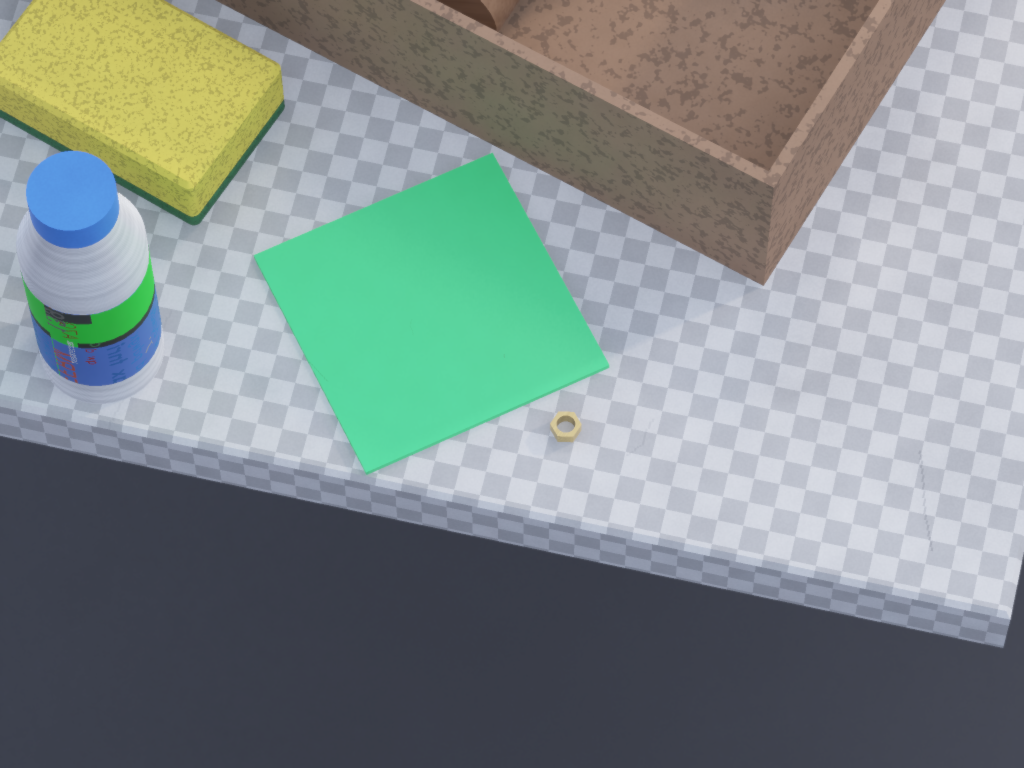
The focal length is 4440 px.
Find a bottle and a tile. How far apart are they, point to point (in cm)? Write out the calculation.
Bottle: at (89, 281), depth ≈ 149.2 cm
Tile: at (430, 313), depth ≈ 158.4 cm
Gap across the image ≈ 11.3 cm
Depth gap = 158.4 − 149.2 = 9.2 cm
Distance = √(gap across the image² + depth gap²) = √(11.3² + 9.2²) = 14.6 cm
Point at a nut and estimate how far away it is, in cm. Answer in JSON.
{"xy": [565, 418], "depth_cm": 156.5}
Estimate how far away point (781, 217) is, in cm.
156.0
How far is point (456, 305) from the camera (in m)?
1.58
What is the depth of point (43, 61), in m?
1.60
